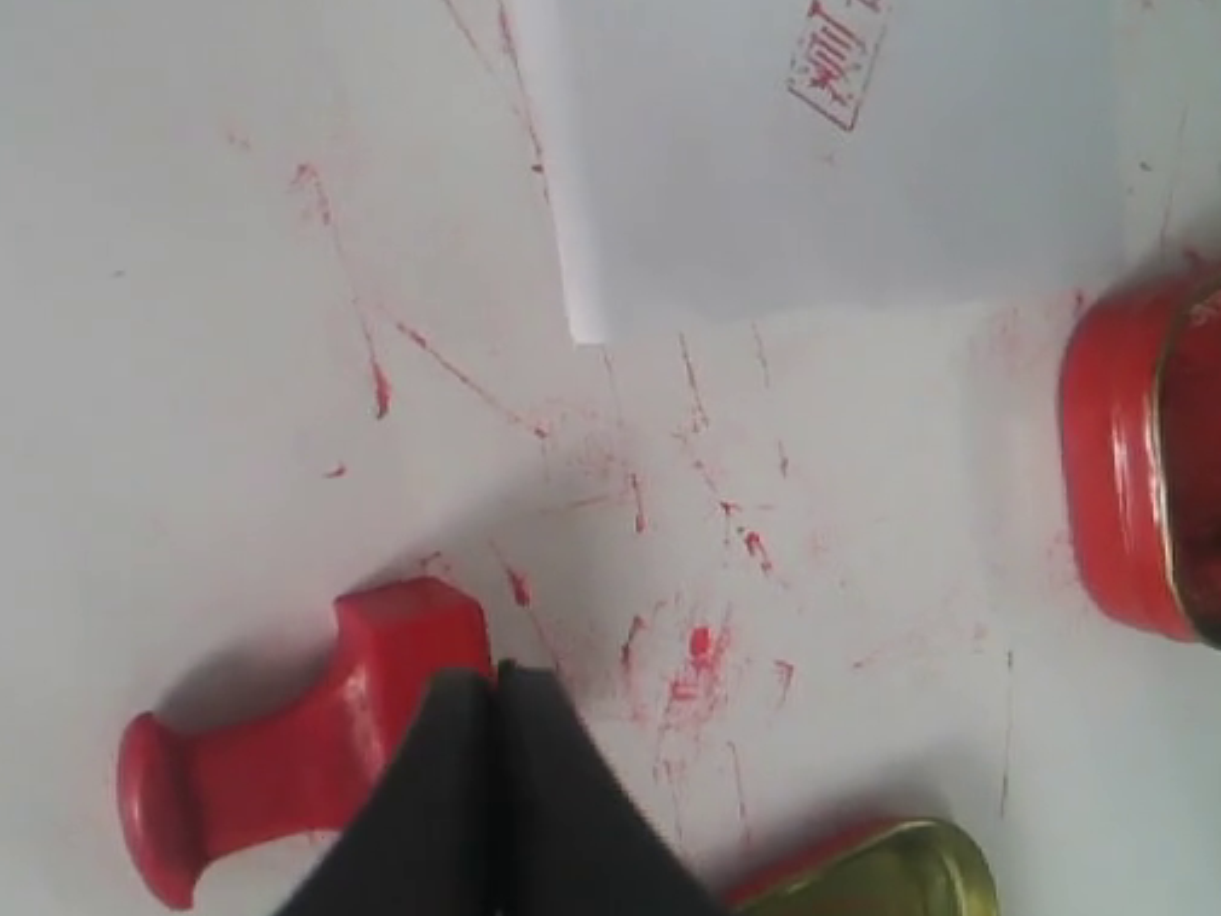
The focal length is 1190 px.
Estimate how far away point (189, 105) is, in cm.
17.1
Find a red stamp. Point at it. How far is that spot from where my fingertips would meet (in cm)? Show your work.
Where the fingertips would meet: pixel (492, 756), depth ≈ 12.0 cm
Red stamp: pixel (274, 748), depth ≈ 16.9 cm
Ahead = object depth - fingertip depth = 16.9 - 12.0 = 4.9 cm
Right of the fingertips ≈ -3.0 cm
Down from the fingertips ≈ 1.2 cm
Distance = √(ahead² + right² + down²) = √(4.9² + (-3.0)² + 1.2²) = 5.9 cm
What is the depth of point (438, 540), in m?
0.19
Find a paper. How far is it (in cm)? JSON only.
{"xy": [845, 131], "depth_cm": 23.0}
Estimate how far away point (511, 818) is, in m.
0.09
